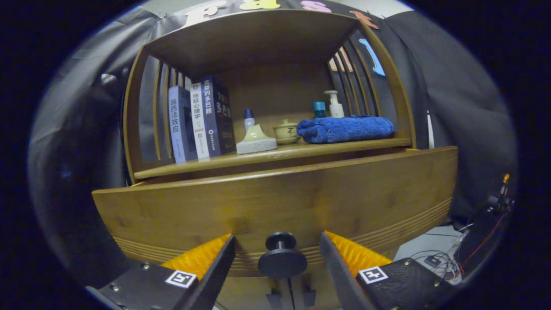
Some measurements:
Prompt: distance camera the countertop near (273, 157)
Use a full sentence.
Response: The countertop near (273, 157) appears at a camera distance of 24.1 cm.

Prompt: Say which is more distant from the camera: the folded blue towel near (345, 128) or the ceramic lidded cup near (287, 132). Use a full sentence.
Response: Given the folded blue towel near (345, 128) and the ceramic lidded cup near (287, 132), the farther one from the lens is the ceramic lidded cup.

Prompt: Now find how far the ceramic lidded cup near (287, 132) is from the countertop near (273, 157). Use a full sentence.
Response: The estimated distance from the ceramic lidded cup near (287, 132) to the countertop near (273, 157) is 26.3 cm.

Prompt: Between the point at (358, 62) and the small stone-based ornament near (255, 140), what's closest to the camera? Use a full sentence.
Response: Checking the point at (358, 62) against the small stone-based ornament near (255, 140), the one with less depth is the small stone-based ornament near (255, 140).

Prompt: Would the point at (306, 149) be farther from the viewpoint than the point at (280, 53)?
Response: no

